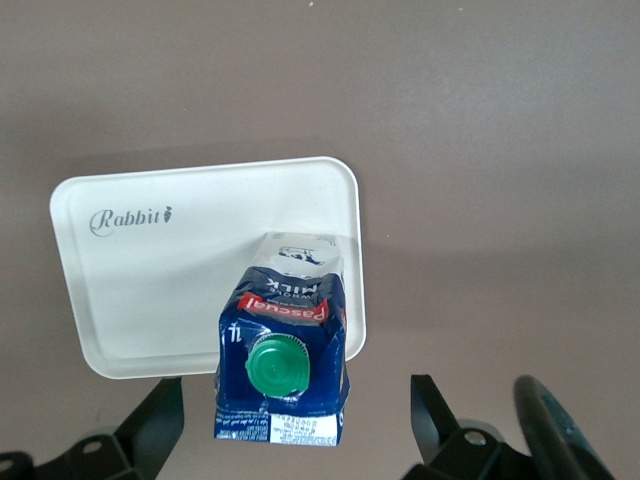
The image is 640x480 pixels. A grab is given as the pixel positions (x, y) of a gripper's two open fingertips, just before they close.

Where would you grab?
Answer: [[207, 368], [353, 361]]

